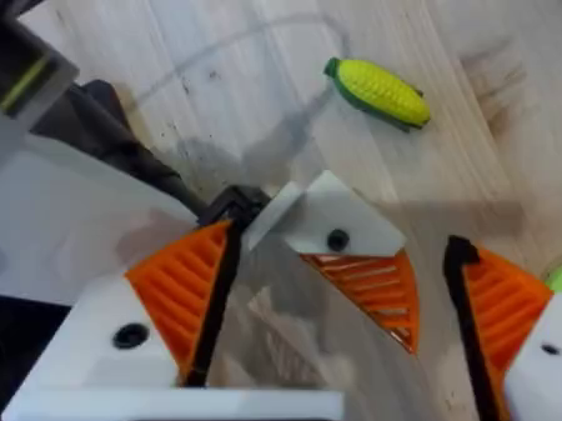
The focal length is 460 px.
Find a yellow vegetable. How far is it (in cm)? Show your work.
Location: (372, 88)
Opposite edges: (326, 66), (428, 117)
Span in pixels = √((428 - 326)² + (117 - 66)²) = 114 px
Physical span ≈ 9.3 cm
Depth = focal length × physical span / span in pixels = 460 × 9.3 / 114 = 37.5 cm
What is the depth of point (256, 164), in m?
0.401
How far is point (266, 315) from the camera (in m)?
0.403
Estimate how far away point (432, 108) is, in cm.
38.6
